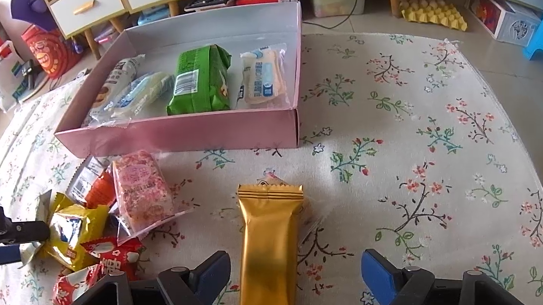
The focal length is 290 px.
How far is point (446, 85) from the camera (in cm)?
26.7
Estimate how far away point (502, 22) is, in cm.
79.0
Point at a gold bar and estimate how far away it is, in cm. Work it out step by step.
Location: (268, 251)
Opposite edges: (241, 259), (297, 259)
Apparent size = 297 - 241 = 56 px
Real size ~ 3.4 cm
Depth = focal length * real size / apparent size = 290 * 3.4 / 56 = 17.6 cm
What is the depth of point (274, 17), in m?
0.311
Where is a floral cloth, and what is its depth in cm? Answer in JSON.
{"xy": [430, 152], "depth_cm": 22.4}
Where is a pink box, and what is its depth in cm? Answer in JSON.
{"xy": [182, 133], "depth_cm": 21.9}
